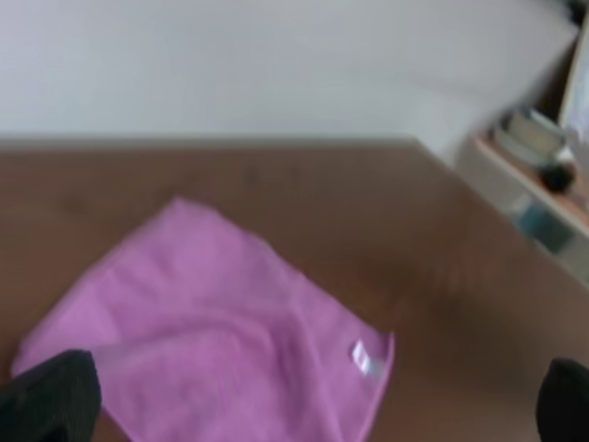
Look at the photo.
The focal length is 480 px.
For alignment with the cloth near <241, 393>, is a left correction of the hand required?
yes
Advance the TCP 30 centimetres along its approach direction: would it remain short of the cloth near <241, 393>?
no
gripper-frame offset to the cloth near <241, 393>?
left 6.0 centimetres, down 23.4 centimetres, forward 21.3 centimetres
